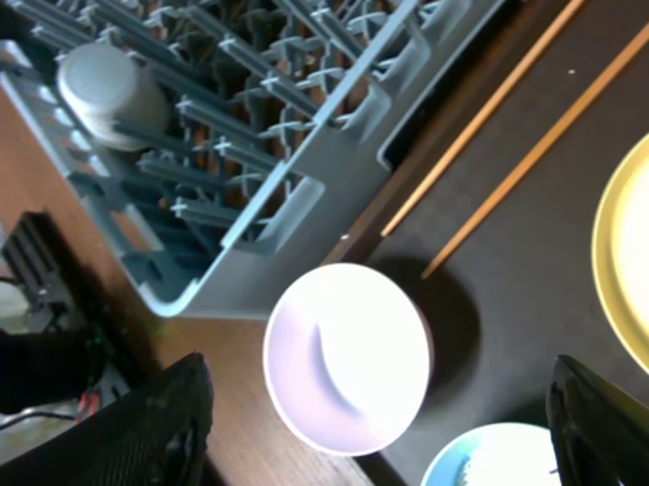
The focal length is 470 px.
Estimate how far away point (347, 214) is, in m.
0.348
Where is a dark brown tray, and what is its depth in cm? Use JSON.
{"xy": [508, 301], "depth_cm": 30.3}
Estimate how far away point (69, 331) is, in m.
0.427
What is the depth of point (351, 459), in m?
0.332
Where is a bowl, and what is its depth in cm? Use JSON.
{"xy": [347, 347], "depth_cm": 34.2}
